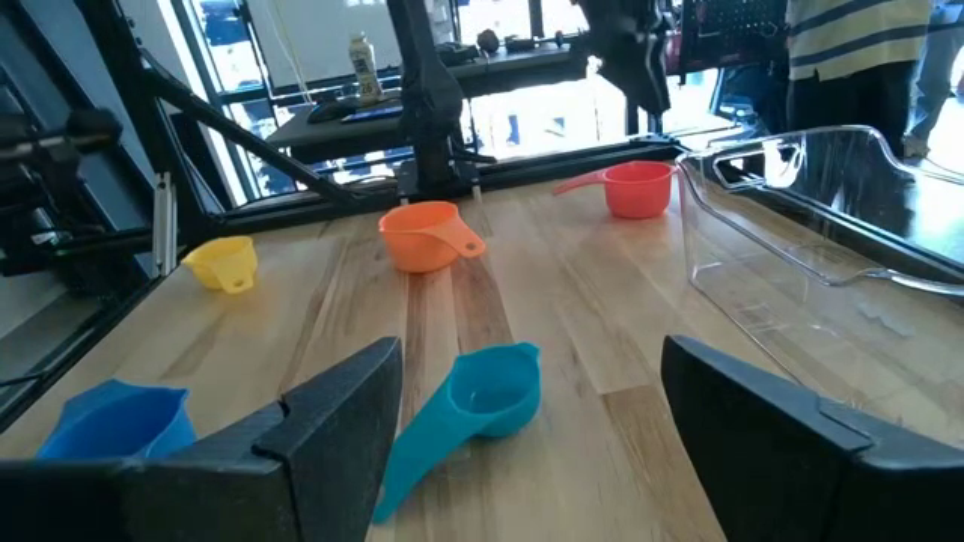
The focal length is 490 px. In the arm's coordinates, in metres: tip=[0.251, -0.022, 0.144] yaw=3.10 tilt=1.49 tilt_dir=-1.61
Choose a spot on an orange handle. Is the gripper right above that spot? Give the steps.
Orange handle: at (449, 232)
Where the gripper would land: below the picture
Offset right in the picture ≈ -0.064 m
Offset up in the picture ≈ 0.371 m
Picture right, in the arm's axes = (cos(yaw), sin(yaw)) = (cos(3.10), sin(3.10)) = (-0.999, 0.042)
Picture up, in the arm's axes = (-sin(yaw), cos(yaw)) = (-0.042, -0.999)
Move = offset right * picture right + offset up * picture up = -0.064 * (-0.999, 0.042) + 0.371 * (-0.042, -0.999) = (0.048, -0.373) m
New position = tip + move = (0.251, -0.022) + (0.048, -0.373) = (0.299, -0.395) m
Distance to move = sqrt(0.048^2 + (-0.373)^2) = 0.376 m
Lined up (within 0.02 m)? 0.376 >= 0.02, so no
